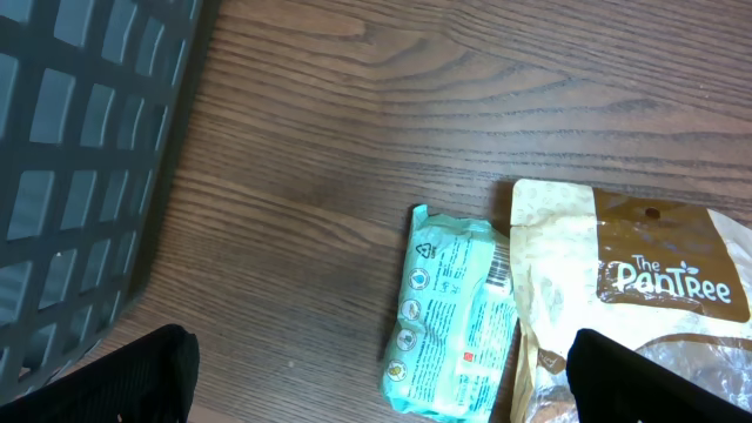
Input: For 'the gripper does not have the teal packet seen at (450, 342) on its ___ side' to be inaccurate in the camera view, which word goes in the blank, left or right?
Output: Right.
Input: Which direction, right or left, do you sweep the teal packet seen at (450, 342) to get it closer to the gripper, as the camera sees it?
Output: Left.
